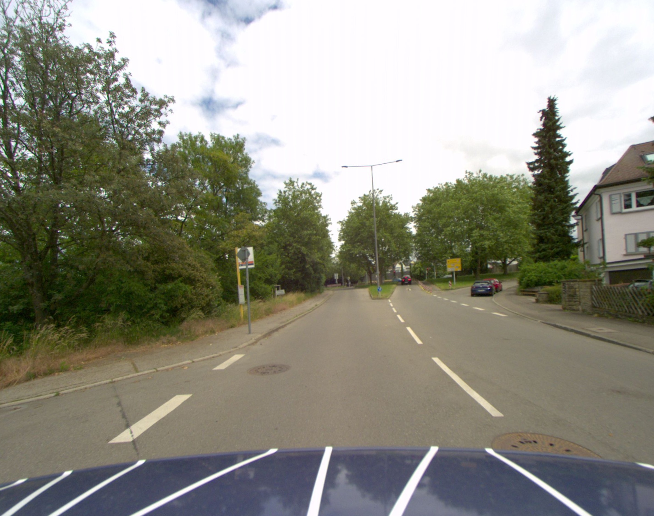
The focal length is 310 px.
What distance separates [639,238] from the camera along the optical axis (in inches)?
810

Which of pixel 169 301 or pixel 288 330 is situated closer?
pixel 169 301

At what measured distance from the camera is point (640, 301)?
30.2 feet

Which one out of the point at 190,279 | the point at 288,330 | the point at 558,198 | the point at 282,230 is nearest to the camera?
the point at 190,279

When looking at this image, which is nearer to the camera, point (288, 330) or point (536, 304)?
point (288, 330)

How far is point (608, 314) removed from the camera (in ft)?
35.0

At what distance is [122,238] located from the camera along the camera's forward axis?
9.34 metres

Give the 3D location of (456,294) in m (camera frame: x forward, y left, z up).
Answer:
(31.04, -13.05, -3.72)

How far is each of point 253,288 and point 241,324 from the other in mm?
7664

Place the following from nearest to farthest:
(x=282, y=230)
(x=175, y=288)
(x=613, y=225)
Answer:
(x=175, y=288), (x=613, y=225), (x=282, y=230)

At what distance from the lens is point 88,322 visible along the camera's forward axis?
9088 mm

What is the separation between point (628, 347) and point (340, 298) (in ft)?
88.6

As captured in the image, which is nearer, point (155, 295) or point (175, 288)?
point (175, 288)

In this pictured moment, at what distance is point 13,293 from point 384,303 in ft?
67.5

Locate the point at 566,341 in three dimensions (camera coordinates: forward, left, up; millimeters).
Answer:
(8172, -6475, -2261)

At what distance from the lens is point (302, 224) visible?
35.3 m

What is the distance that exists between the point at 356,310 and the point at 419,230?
1674 inches

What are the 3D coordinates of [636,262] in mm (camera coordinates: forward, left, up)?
(17478, -17448, -306)

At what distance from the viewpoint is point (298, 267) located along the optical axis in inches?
1412

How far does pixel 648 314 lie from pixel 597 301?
8.82ft

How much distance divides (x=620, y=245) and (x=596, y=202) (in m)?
4.54

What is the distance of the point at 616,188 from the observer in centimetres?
2145

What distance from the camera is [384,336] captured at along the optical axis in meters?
9.58
